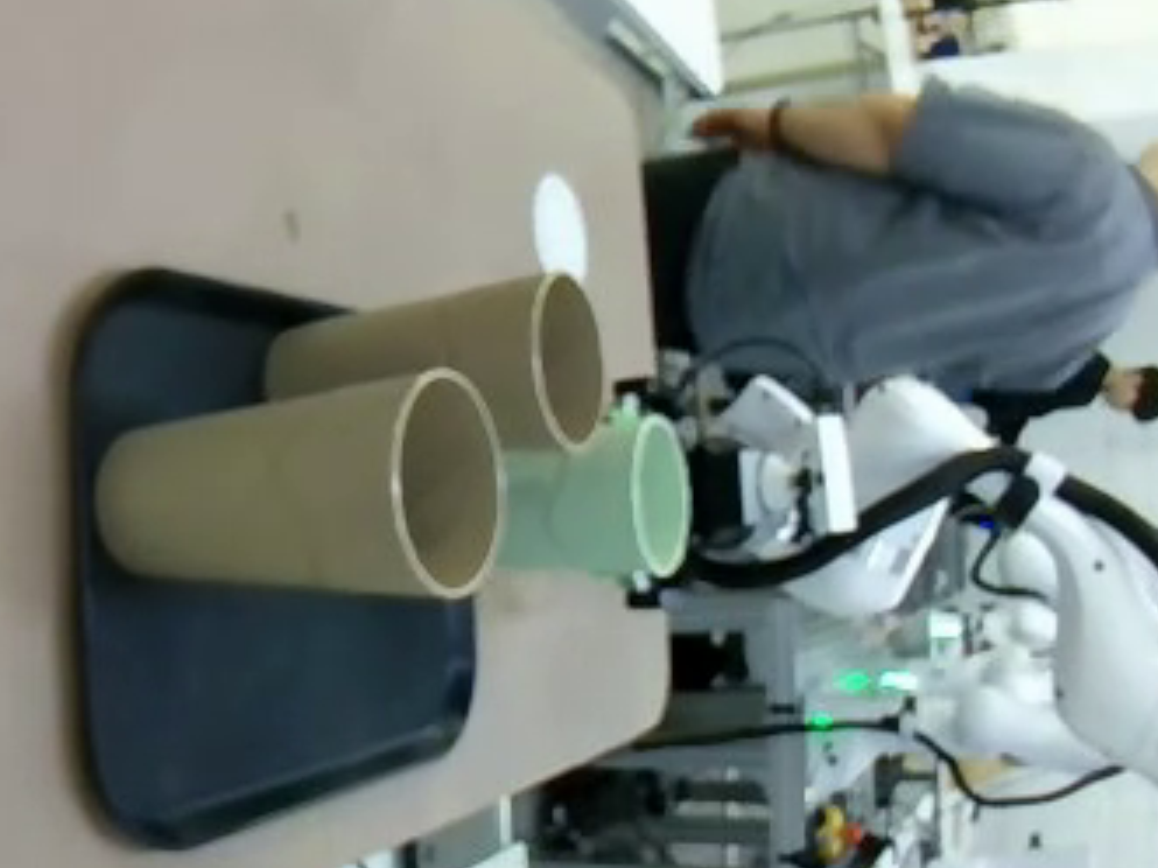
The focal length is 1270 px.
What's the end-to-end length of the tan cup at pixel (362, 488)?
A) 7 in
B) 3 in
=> A) 7 in
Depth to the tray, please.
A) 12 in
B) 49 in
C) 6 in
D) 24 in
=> D) 24 in
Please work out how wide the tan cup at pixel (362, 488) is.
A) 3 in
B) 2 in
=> A) 3 in
